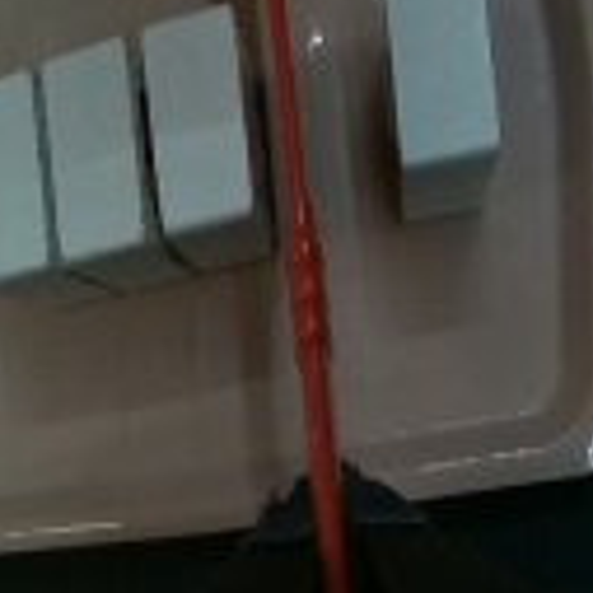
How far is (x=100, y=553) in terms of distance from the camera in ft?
0.646

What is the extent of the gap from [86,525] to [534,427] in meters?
0.115

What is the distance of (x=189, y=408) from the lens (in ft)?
0.632

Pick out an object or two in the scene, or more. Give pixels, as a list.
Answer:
- cutter [310, 305]

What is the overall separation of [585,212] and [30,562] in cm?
16.2

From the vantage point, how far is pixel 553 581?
175mm

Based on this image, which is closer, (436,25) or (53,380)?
(436,25)

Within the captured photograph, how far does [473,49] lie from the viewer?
0.155m

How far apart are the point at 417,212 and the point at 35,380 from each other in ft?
0.357

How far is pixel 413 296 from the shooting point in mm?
185

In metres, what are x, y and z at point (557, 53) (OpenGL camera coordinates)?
(0.065, 0.045, -0.186)

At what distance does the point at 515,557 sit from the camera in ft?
0.579

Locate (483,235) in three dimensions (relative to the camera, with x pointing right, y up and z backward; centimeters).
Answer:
(4.6, 1.1, -18.5)

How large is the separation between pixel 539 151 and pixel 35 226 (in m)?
0.121

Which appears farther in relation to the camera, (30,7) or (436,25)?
(30,7)

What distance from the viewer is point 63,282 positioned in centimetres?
17.6

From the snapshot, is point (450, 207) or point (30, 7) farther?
point (30, 7)

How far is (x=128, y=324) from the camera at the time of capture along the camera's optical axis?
0.653 ft
